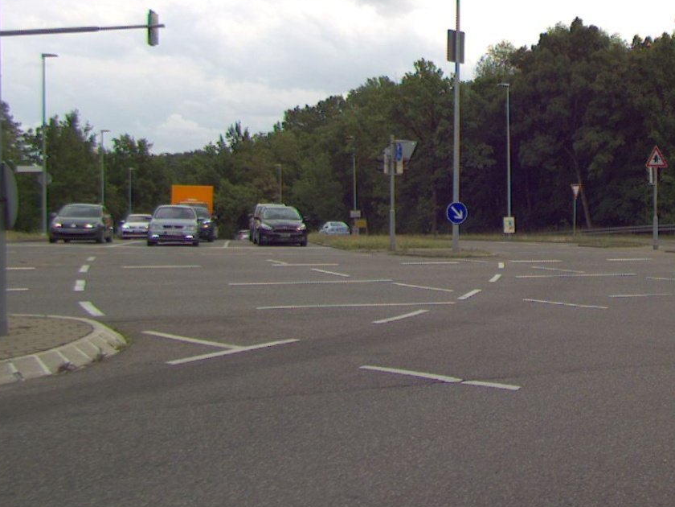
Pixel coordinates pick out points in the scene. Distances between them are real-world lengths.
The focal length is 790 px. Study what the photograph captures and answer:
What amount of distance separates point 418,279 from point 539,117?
36903 millimetres

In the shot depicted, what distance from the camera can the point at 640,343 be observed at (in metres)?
7.70

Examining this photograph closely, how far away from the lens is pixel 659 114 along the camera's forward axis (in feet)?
134

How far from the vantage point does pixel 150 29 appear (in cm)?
2275

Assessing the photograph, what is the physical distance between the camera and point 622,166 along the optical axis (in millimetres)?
44511

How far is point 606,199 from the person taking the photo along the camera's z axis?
45.6 metres

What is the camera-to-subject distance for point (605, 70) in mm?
42794

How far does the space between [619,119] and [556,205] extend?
8.10 meters

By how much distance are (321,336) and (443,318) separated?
76.0 inches

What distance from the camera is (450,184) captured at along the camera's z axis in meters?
63.1

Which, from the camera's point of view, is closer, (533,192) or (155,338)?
(155,338)

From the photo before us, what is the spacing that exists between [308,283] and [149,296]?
9.41 feet

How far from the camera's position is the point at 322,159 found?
7792 cm

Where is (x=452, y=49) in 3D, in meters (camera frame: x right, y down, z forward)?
(3.29, -5.61, 22.30)

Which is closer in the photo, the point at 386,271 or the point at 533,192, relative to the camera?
the point at 386,271

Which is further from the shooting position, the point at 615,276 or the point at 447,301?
the point at 615,276

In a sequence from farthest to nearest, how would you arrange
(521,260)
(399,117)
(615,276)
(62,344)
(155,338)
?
(399,117)
(521,260)
(615,276)
(155,338)
(62,344)

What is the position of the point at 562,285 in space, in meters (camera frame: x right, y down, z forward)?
(3.99, 0.56, 13.63)

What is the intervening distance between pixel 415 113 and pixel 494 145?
7255 mm

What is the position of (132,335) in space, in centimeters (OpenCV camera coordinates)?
(-191, 76, 828)

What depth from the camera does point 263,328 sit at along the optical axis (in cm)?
885

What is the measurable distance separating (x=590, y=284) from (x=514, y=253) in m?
7.13

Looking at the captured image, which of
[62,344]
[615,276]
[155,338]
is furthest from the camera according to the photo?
[615,276]
